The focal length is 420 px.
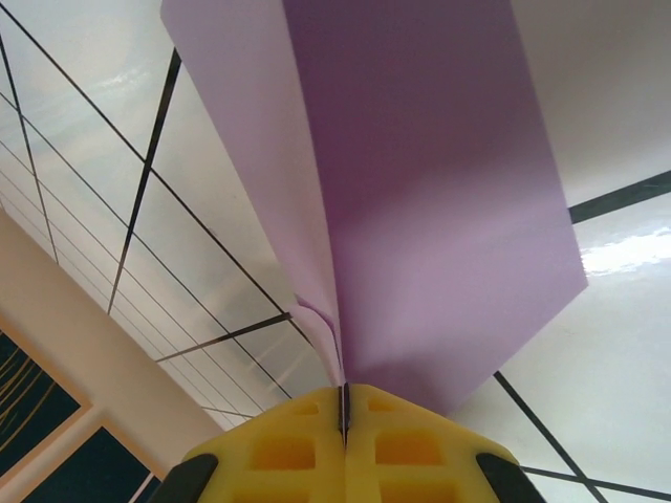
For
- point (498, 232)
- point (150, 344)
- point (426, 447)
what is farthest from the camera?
point (150, 344)

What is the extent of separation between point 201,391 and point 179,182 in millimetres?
429

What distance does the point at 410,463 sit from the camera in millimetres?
73

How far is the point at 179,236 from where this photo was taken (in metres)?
0.232

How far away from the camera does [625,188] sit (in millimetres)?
78

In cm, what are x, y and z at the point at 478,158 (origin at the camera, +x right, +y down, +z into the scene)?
(3.2, -2.1, 9.1)

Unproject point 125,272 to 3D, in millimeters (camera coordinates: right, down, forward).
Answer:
(-191, 15, 376)

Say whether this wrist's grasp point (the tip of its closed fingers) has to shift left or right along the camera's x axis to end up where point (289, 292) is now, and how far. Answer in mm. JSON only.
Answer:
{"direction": "left", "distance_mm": 23}

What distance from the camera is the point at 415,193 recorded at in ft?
0.351

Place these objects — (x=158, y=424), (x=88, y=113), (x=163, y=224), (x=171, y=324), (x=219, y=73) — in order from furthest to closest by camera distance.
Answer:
1. (x=158, y=424)
2. (x=171, y=324)
3. (x=163, y=224)
4. (x=88, y=113)
5. (x=219, y=73)

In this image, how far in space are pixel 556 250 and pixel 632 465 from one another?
8.4cm

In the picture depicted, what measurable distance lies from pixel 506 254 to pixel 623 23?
5.3 cm

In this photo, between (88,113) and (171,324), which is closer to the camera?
(88,113)

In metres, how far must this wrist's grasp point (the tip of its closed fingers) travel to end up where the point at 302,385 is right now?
0.185

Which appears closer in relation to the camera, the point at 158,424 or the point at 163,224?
the point at 163,224

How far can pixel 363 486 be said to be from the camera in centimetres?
5.6

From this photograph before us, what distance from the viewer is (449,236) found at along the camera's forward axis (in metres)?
0.109

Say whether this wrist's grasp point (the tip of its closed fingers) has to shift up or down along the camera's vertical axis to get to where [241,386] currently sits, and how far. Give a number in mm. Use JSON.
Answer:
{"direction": "down", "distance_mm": 85}

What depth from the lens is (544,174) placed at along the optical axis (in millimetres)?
85

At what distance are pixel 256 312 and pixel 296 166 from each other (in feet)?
0.415

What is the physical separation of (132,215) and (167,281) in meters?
0.066

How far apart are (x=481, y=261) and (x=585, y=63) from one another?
0.171 ft

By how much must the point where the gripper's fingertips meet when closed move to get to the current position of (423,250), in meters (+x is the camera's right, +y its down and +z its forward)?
(0.023, -0.036, 0.025)

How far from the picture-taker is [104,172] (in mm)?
241

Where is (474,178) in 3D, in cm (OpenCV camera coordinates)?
(3.2, -1.8, 9.4)

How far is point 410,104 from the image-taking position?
92mm

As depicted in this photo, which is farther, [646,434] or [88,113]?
[88,113]
